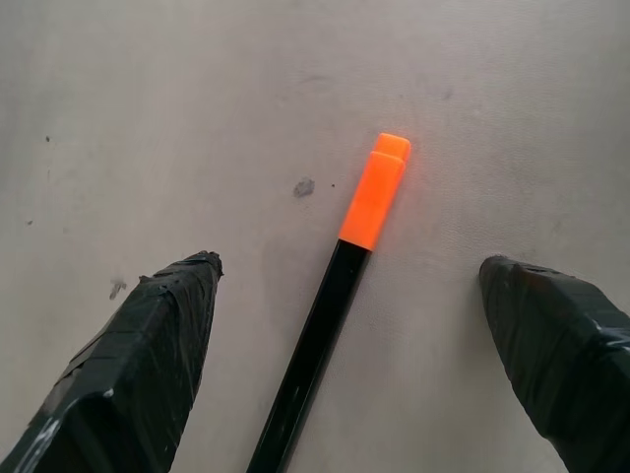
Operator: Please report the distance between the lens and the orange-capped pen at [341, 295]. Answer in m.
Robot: 0.108 m
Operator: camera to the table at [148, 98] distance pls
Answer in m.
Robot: 0.144 m
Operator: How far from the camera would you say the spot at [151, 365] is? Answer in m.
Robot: 0.061 m
